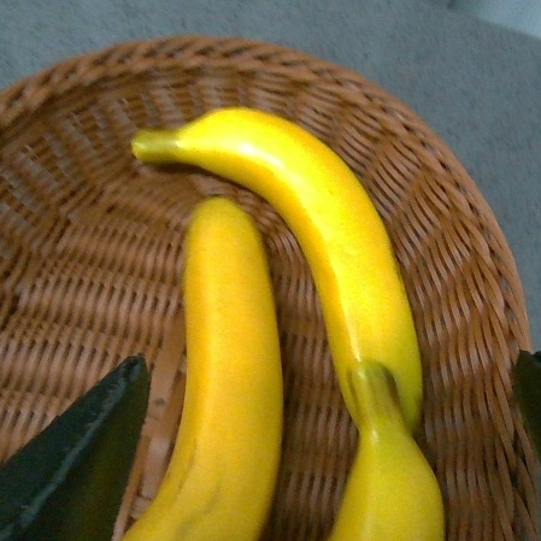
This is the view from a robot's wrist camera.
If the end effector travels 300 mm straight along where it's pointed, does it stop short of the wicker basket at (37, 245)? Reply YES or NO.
NO
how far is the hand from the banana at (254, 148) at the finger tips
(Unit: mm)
159 mm
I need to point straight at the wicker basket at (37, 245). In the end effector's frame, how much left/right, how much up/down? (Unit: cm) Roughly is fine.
left 12 cm, then down 4 cm
